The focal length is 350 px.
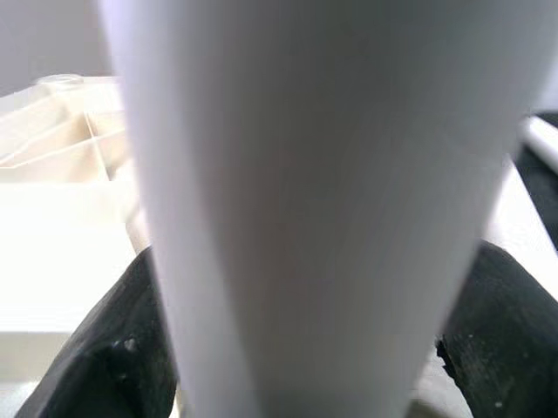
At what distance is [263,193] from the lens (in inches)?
1.91

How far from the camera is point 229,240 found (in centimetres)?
5.2

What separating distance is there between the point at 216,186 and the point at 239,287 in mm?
18

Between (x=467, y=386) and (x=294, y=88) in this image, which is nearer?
(x=294, y=88)

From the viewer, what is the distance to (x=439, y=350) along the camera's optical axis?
85 millimetres

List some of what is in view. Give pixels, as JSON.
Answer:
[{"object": "leg", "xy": [297, 217]}]

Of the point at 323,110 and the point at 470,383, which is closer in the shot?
the point at 323,110

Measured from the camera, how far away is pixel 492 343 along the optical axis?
66 millimetres

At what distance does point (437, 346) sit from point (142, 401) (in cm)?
6.5

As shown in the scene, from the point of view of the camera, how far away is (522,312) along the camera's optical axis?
0.061 meters

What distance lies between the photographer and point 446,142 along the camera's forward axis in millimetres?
47

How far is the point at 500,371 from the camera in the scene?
0.064 metres

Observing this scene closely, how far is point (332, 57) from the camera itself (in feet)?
0.141

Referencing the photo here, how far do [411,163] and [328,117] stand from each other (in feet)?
0.043

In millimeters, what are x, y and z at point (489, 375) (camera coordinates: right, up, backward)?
(39, -32, -65)

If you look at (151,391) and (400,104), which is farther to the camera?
(151,391)

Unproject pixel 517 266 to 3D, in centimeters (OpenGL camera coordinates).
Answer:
(4.6, -1.2, -6.8)

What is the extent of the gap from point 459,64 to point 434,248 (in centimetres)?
2.7
